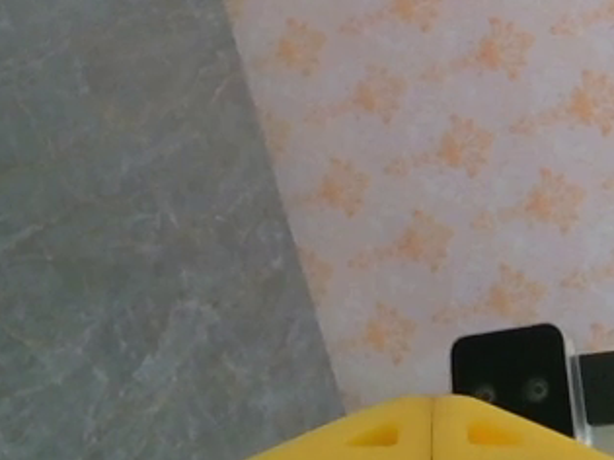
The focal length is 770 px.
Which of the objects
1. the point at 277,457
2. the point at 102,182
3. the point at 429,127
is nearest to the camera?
the point at 277,457

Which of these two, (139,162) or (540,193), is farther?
(540,193)

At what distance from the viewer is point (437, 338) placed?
70.8cm

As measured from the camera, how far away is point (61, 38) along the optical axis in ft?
1.58

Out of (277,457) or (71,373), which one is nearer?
(277,457)

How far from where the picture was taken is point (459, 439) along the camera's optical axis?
79 millimetres

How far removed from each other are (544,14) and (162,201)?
362 millimetres

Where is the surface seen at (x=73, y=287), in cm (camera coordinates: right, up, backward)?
(-12.3, -2.9, -43.7)

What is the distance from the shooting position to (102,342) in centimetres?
44.6

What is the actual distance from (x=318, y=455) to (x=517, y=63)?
627 mm

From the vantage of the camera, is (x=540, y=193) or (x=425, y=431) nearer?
(x=425, y=431)

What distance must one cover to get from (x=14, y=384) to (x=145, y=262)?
0.12 metres

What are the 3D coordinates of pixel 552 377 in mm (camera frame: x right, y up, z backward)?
(78, -47, -242)

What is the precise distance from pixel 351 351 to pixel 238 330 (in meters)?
0.20

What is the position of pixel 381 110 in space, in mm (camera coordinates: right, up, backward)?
(69, 112, -708)

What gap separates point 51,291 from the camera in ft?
1.39

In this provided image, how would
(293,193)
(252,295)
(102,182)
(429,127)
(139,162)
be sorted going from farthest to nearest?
(293,193) > (429,127) > (252,295) > (139,162) > (102,182)

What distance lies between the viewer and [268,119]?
754mm

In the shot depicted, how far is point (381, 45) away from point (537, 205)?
206 mm

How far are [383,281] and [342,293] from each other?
42 millimetres

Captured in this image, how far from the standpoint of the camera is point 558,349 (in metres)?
0.24

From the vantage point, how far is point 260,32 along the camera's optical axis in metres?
0.75

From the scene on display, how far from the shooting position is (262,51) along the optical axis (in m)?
0.75
